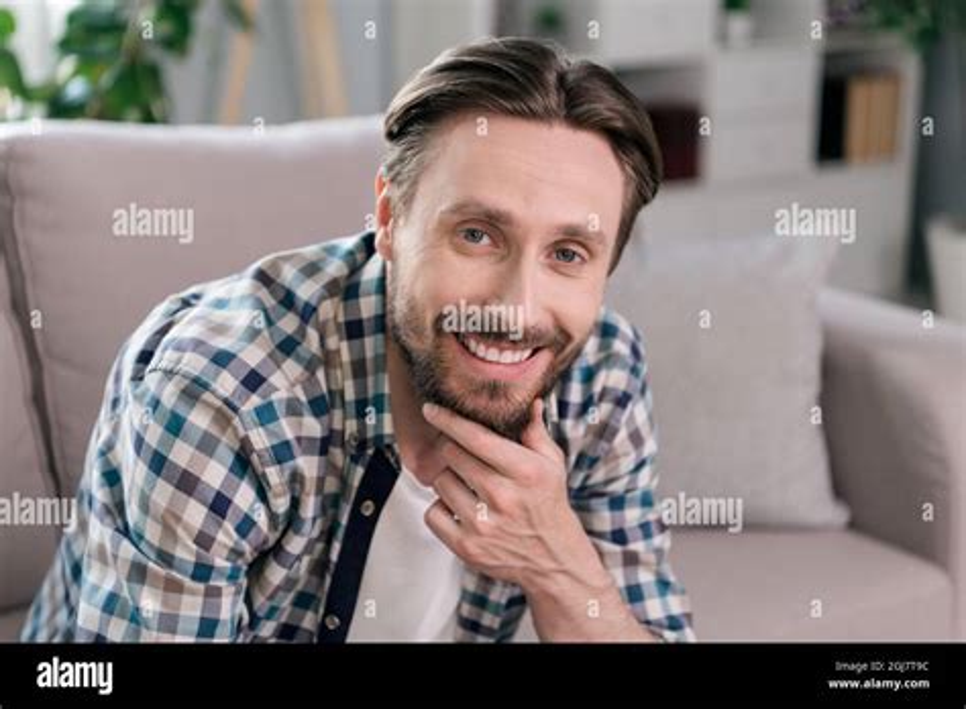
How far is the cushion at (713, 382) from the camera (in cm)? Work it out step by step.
Opposite edges: (733, 239), (733, 530)
Actual size ≈ 32.0 cm
Size in the image = 530 - 239 = 291 px
Focal length ≈ 1370 px
Distance from the camera = focal length × actual size / size in the image = 1370 × 32.0 / 291 = 150.7 cm
